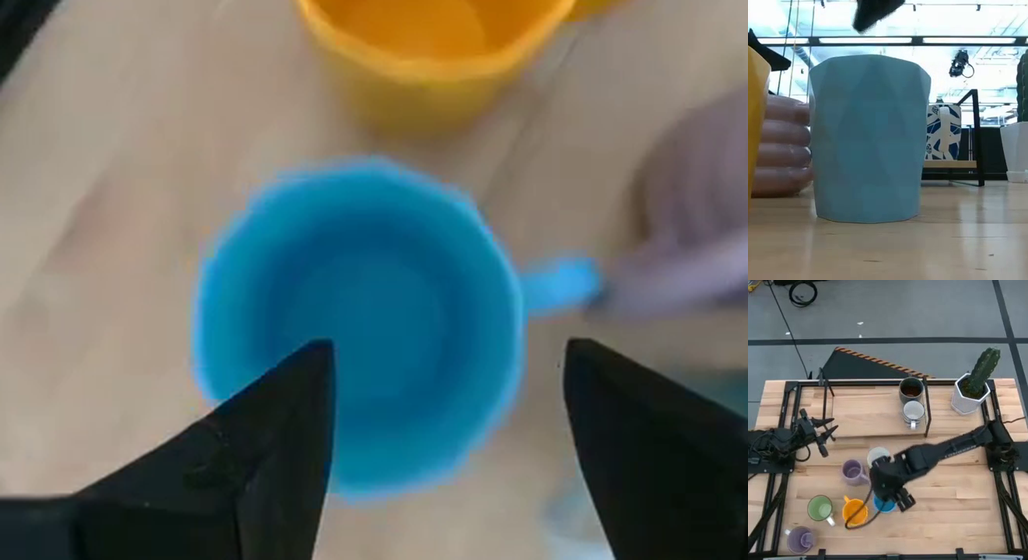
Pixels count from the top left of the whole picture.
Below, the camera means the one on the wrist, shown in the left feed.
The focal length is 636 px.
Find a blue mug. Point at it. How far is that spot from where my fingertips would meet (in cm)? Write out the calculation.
Where the fingertips would meet: pixel (459, 361), depth ≈ 10.9 cm
Blue mug: pixel (360, 321), depth ≈ 24.4 cm
Forward = object depth - fingertip depth = 24.4 - 10.9 = 13.5 cm
Right of the fingertips ≈ -2.5 cm
Down from the fingertips ≈ 0.8 cm
Straight-line distance = √(forward² + right² + down²) = √(13.5² + (-2.5)² + 0.8²) = 13.8 cm
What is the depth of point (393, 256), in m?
0.24
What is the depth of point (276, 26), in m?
0.28
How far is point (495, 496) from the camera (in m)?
0.26
